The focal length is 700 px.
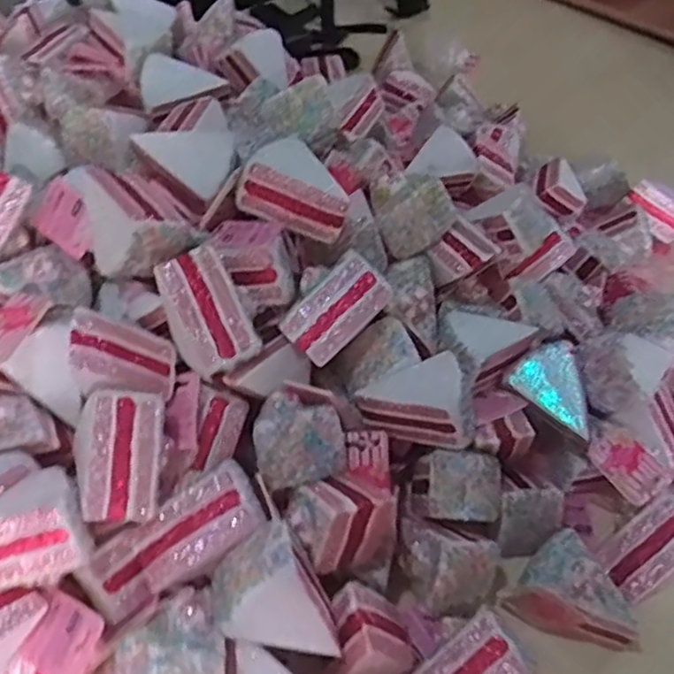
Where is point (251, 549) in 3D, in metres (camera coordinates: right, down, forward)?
(-0.058, 0.144, 0.475)

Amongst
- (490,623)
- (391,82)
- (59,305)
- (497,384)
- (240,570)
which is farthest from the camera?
(391,82)

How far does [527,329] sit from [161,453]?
1.245 ft

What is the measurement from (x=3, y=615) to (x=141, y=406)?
161mm

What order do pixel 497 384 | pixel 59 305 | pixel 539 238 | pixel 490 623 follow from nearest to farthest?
pixel 490 623 → pixel 59 305 → pixel 497 384 → pixel 539 238

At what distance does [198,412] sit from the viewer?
0.557 meters

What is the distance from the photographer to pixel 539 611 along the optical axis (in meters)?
0.581

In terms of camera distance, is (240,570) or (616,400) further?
(616,400)

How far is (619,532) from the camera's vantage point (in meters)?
0.667

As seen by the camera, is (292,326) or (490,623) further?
(292,326)

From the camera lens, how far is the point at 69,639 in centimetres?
46.3

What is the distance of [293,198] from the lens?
1.940 ft

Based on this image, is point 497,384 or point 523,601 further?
point 497,384

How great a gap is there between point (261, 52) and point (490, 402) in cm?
50.4

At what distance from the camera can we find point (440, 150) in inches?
34.54

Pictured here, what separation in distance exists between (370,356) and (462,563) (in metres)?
0.186

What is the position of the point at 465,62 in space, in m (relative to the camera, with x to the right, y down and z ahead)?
(0.292, -0.623, 1.592)

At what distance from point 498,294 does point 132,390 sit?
1.324ft

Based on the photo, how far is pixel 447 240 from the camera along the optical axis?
0.694 meters

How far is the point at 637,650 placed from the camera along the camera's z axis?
60.2 centimetres

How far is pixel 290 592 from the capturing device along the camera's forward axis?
1.491 ft

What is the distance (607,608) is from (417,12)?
1.748 meters

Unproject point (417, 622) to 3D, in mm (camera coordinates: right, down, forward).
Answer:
(66, 234, 576)
